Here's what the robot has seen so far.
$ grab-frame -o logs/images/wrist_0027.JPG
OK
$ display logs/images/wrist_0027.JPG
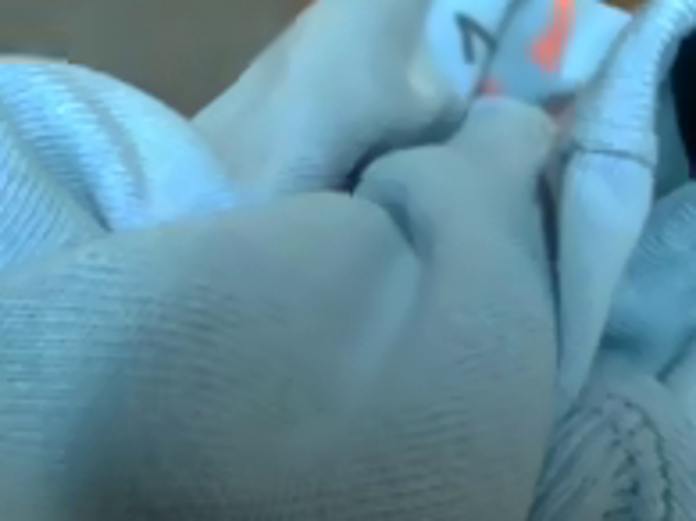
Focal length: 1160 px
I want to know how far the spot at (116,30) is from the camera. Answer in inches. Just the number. 14.0
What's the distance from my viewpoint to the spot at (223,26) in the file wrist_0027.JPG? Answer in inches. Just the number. 14.4
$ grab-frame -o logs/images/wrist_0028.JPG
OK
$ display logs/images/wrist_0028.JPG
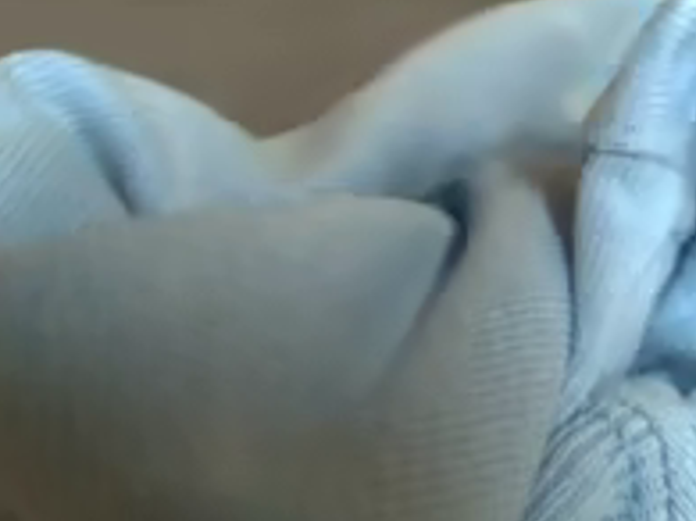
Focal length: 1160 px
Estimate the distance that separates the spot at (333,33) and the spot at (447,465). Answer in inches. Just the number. 10.8
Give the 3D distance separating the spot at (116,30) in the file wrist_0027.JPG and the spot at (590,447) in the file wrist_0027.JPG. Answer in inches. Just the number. 11.5
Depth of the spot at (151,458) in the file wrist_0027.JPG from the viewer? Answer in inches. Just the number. 3.1
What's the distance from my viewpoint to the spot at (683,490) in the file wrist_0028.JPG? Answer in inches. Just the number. 3.9
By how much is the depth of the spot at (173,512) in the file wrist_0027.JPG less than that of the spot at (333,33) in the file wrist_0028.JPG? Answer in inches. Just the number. 10.5
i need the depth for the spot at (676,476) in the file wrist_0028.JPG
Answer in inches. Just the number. 3.9
